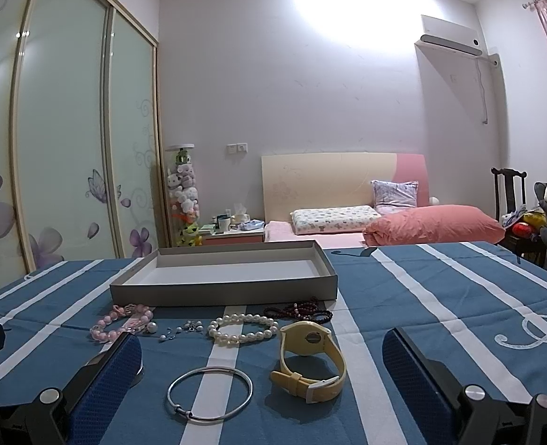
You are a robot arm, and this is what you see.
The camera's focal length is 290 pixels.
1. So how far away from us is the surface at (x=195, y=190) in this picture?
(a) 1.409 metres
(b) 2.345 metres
(b)
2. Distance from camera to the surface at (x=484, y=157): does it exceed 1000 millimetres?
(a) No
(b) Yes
(b)
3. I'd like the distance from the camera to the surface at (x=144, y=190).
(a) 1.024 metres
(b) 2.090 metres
(b)
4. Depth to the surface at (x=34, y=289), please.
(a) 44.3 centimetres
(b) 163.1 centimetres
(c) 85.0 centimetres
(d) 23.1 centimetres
(a)
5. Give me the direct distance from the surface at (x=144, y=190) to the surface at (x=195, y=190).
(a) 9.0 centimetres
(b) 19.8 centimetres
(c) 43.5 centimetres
(c)
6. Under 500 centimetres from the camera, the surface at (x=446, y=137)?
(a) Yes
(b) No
(a)
